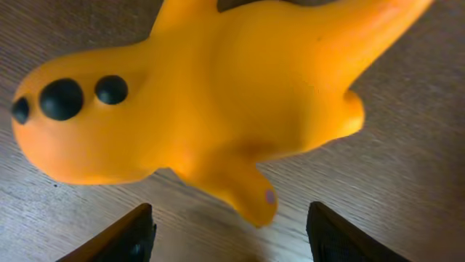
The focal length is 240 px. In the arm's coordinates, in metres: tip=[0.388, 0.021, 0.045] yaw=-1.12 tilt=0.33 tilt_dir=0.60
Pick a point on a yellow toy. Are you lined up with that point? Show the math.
Yellow toy: at (212, 99)
Going straight down, the gripper lands at: (236, 174)
Offset right in the picture ≈ -0.006 m
Offset up in the picture ≈ 0.046 m
Picture right, in the arm's axes = (cos(yaw), sin(yaw)) = (cos(-1.12), sin(-1.12)) = (0.436, -0.900)
Picture up, in the arm's axes = (-sin(yaw), cos(yaw)) = (0.900, 0.436)
Move = offset right * picture right + offset up * picture up = -0.006 * (0.436, -0.900) + 0.046 * (0.900, 0.436) = (0.039, 0.025) m
Target = tip + move = (0.388, 0.021) + (0.039, 0.025) = (0.427, 0.046) m
Distance to move = sqrt(0.039^2 + 0.025^2) = 0.046 m
Lined up (within 0.02 m)? 0.046 >= 0.02, so no
